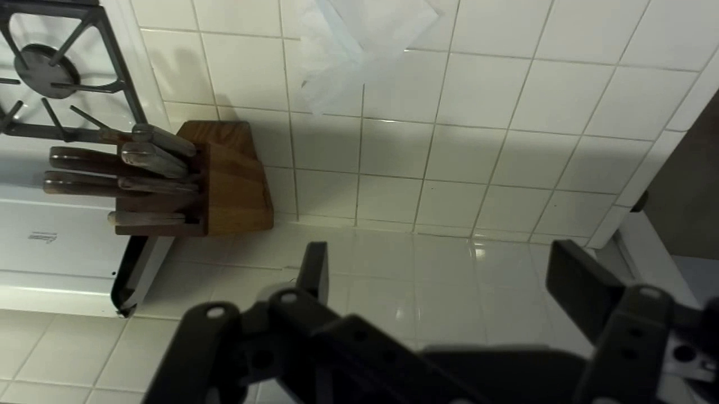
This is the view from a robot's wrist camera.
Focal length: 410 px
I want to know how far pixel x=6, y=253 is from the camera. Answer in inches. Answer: 23.0 in
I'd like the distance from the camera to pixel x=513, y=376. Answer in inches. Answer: 3.4 in
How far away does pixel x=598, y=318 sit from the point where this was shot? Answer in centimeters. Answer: 12.8 cm
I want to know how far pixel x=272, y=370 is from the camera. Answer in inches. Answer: 4.6 in
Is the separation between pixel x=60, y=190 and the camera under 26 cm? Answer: no
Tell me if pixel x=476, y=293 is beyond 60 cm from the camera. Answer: yes
